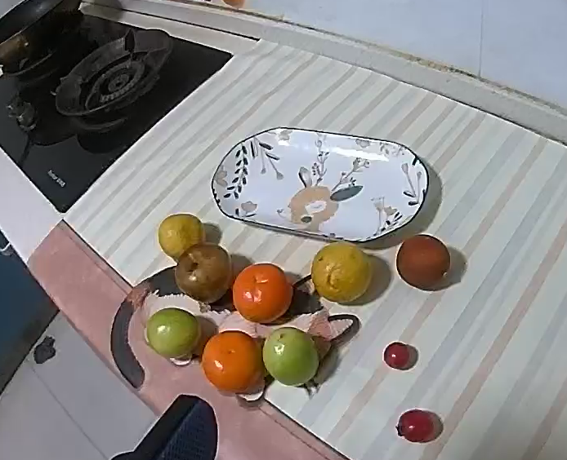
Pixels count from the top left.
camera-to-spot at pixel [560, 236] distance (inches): 20
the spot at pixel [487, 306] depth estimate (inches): 19
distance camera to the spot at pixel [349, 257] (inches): 20
